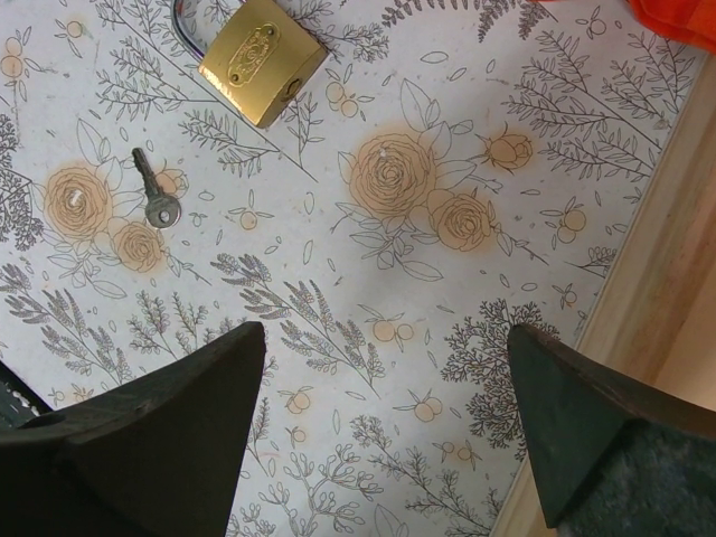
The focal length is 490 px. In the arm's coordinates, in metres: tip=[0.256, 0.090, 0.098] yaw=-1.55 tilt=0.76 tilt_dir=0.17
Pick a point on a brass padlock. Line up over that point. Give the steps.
Brass padlock: pixel (263, 58)
Going straight down, the gripper lands at: (413, 286)
Gap right in the image ≈ -0.067 m
Gap up in the image ≈ 0.106 m
Image right, in the arm's axes = (cos(yaw), sin(yaw)) = (cos(-1.55), sin(-1.55)) = (0.021, -1.000)
Image up, in the arm's axes = (-sin(yaw), cos(yaw)) = (1.000, 0.021)
Move = gap right × image right + gap up × image up = -0.067 × (0.021, -1.000) + 0.106 × (1.000, 0.021) = (0.105, 0.069) m
Target = tip + move = (0.256, 0.090) + (0.105, 0.069) = (0.361, 0.159) m
Distance to move = √(0.105² + 0.069²) = 0.126 m
Lined up to begin with (within 0.02 m)? 0.126 ≥ 0.02, so no
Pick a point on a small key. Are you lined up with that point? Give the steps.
Small key: pixel (165, 212)
Going straight down, the gripper lands at: (413, 286)
Gap right in the image ≈ -0.130 m
Gap up in the image ≈ 0.038 m
Image right, in the arm's axes = (cos(yaw), sin(yaw)) = (cos(-1.55), sin(-1.55)) = (0.021, -1.000)
Image up, in the arm's axes = (-sin(yaw), cos(yaw)) = (1.000, 0.021)
Move = gap right × image right + gap up × image up = -0.130 × (0.021, -1.000) + 0.038 × (1.000, 0.021) = (0.035, 0.131) m
Target = tip + move = (0.256, 0.090) + (0.035, 0.131) = (0.291, 0.221) m
Distance to move = √(0.035² + 0.131²) = 0.136 m
Lined up (within 0.02 m)? 0.136 ≥ 0.02, so no
